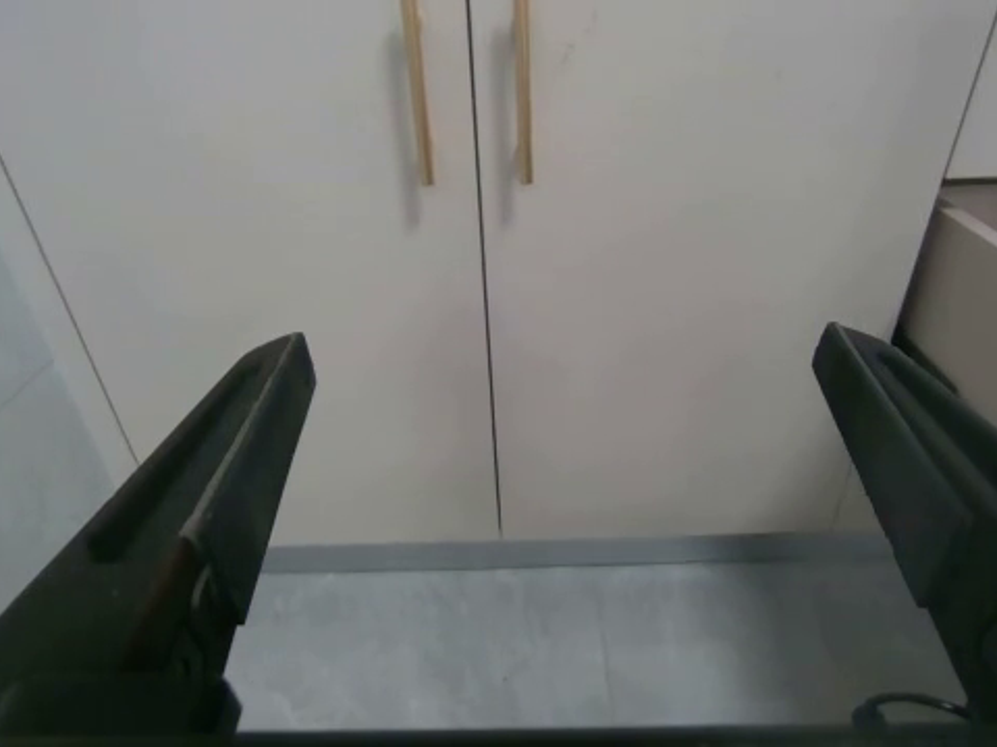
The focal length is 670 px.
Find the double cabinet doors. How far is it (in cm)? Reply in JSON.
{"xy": [686, 250], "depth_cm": 60.8}
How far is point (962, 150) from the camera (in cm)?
56.1
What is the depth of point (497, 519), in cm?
81.1
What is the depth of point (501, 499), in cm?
79.2
